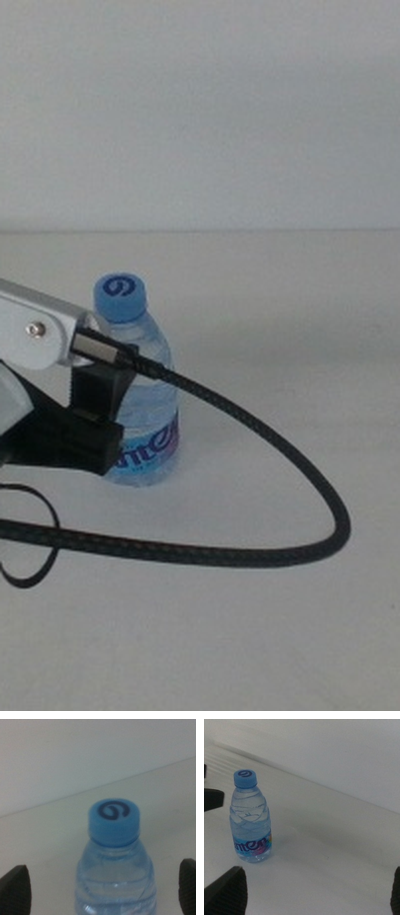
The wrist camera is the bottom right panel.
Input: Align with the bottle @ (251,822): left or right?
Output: I'm going with left.
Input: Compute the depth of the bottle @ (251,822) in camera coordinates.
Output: I'd estimate 0.380 meters.
